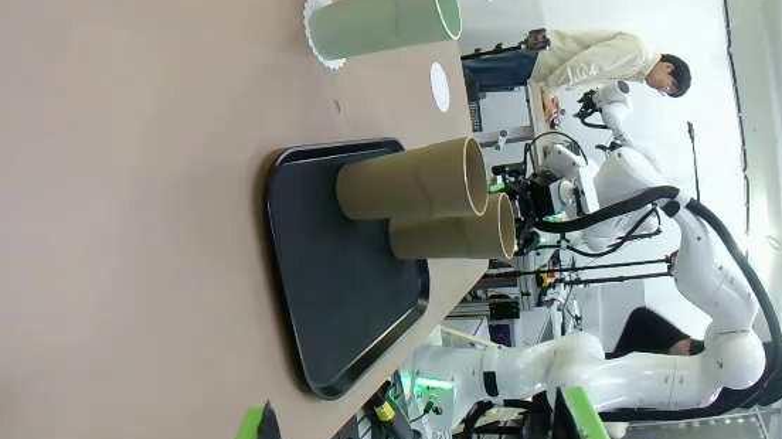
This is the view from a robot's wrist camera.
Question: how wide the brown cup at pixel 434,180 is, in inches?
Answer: I'd put it at 2.9 inches.

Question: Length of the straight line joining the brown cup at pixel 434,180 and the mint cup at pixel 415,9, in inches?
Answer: It's about 7.1 inches.

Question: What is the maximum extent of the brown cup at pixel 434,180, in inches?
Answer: It comes to about 6.7 inches.

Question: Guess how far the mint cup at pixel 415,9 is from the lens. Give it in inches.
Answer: Around 19.6 inches.

